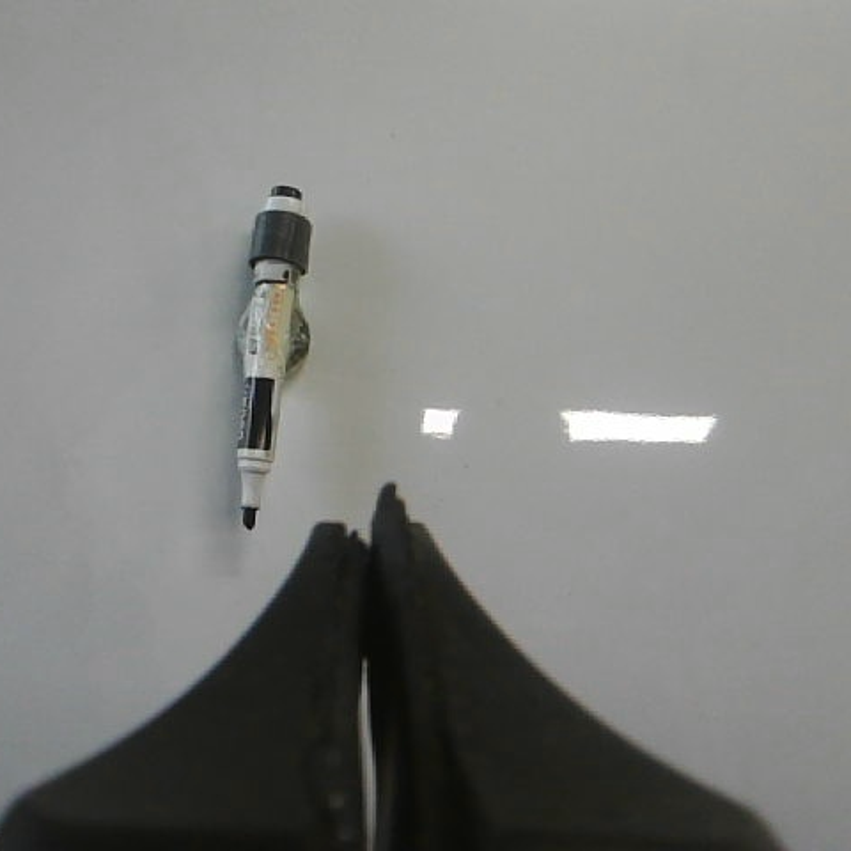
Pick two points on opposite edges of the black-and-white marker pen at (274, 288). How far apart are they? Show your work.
Real size: about 10.6 cm
Endpoints: (271, 463), (276, 187)
Apparent size = sqrt((276 - 271)^2 + (463 - 187)^2) = 276 px
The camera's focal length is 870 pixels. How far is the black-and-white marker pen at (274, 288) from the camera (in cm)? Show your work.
Distance = focal length * real size / apparent size = 870 * 10.6 / 276 = 33.4 cm
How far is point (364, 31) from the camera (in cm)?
39.6
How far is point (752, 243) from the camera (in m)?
0.381
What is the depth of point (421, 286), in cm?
37.9
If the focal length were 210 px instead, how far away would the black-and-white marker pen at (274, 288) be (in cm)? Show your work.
Distance = focal length * real size / apparent size = 210 * 10.6 / 276 = 8.1 cm
